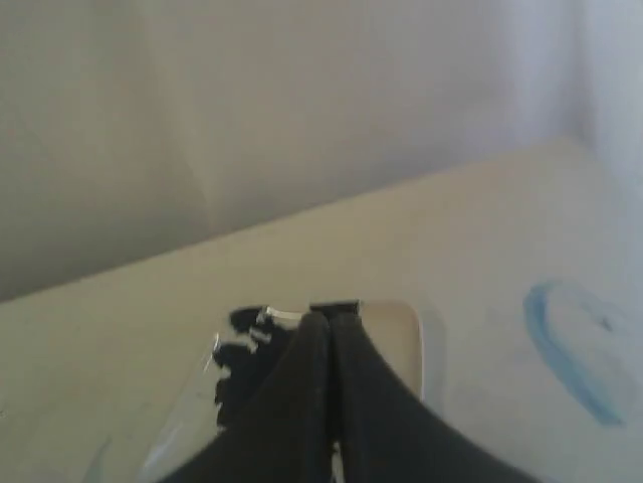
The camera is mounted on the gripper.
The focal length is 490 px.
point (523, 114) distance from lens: 0.75 metres
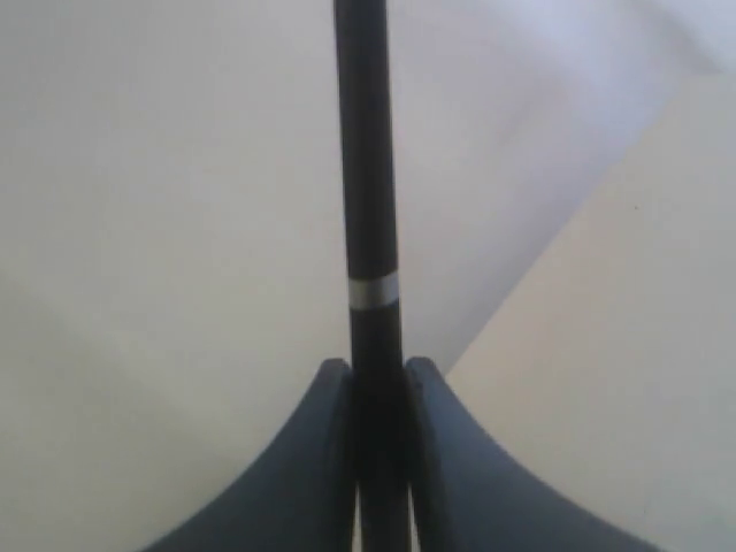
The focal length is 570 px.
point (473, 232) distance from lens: 0.58 metres
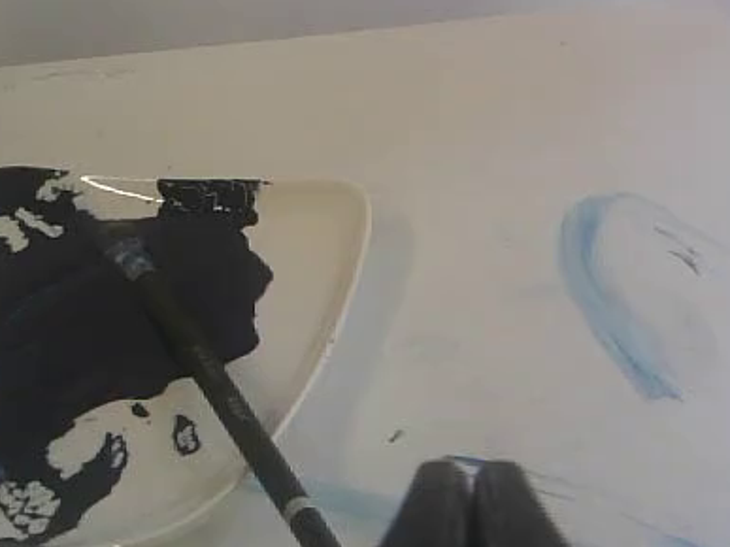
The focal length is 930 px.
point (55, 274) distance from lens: 0.47 metres
